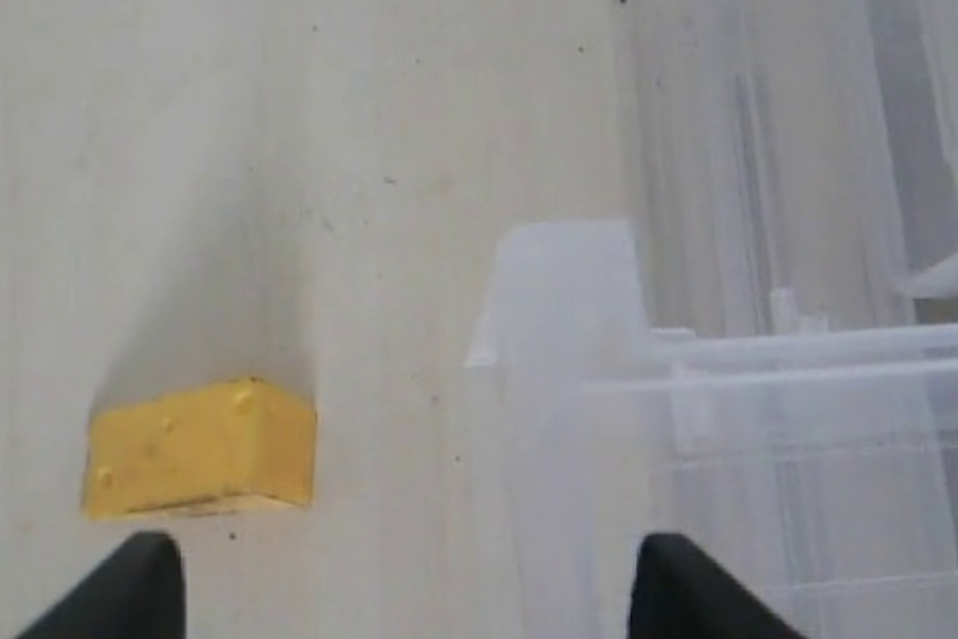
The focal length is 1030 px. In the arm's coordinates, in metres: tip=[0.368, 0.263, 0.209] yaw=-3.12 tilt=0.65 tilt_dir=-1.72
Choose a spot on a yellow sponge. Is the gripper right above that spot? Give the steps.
Yellow sponge: at (227, 446)
Going straight down, the gripper lands at: (316, 620)
Offset right in the image: about -0.029 m
Offset up in the image: about 0.048 m
Image right, in the arm's axes = (cos(yaw), sin(yaw)) = (cos(-3.12), sin(-3.12)) = (-1.000, -0.022)
Image up, in the arm's axes = (-sin(yaw), cos(yaw)) = (0.022, -1.000)
Move = offset right * image right + offset up * image up = -0.029 * (-1.000, -0.022) + 0.048 * (0.022, -1.000) = (0.030, -0.047) m
Goal = tip + move = (0.368, 0.263) + (0.030, -0.047) = (0.398, 0.216) m
Length of the move = sqrt(0.030^2 + (-0.047)^2) = 0.056 m
Lined up (within 0.02 m)? 0.056 >= 0.02, so no
